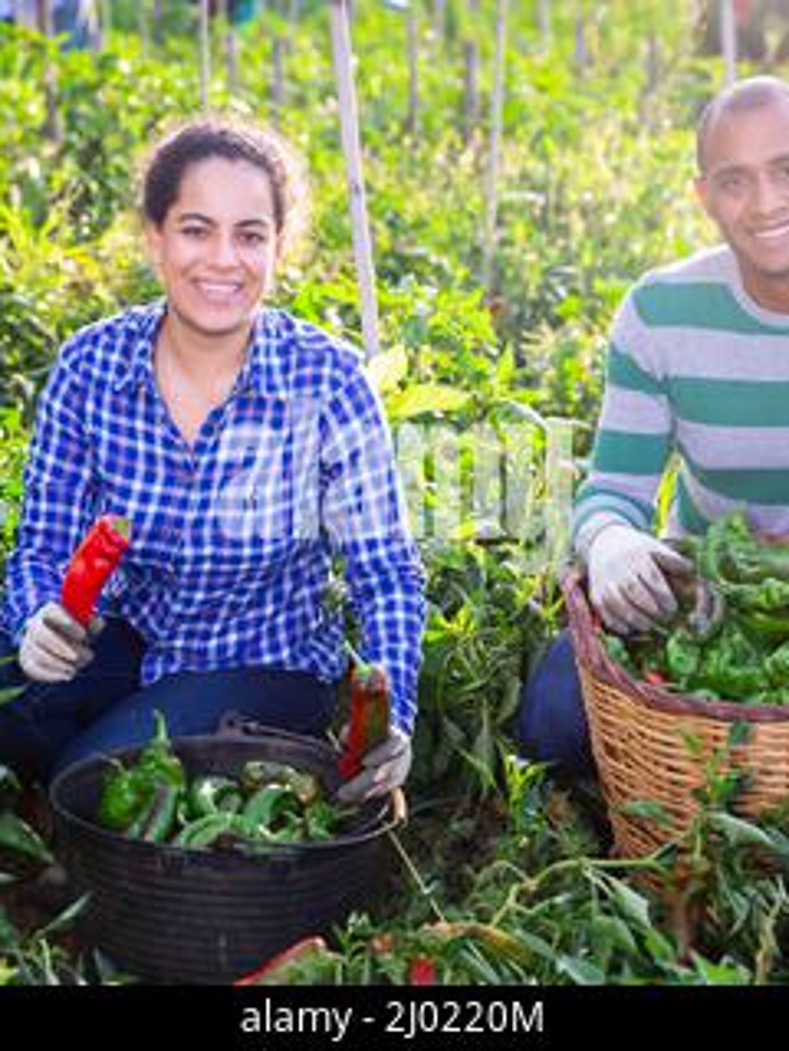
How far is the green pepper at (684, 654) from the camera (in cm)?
241.4
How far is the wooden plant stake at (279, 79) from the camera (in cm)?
609.4
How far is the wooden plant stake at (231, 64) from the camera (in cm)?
617.0
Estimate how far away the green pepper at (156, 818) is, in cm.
230.5
